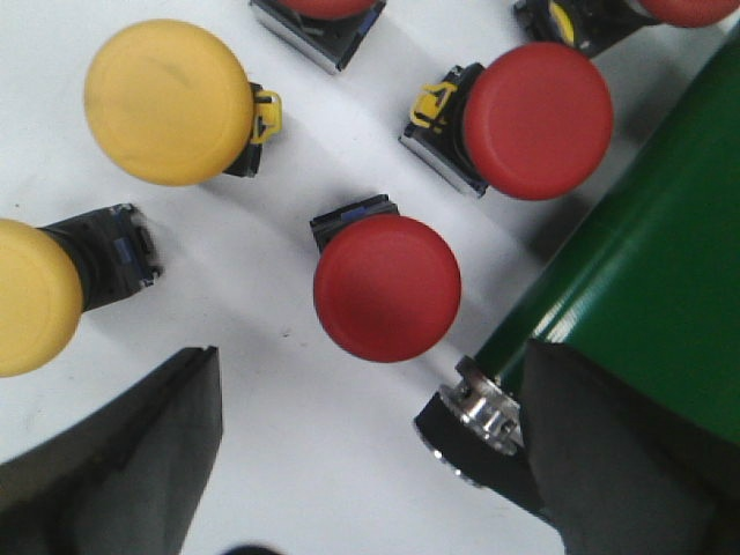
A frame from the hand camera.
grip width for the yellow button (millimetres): 38
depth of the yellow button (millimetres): 131
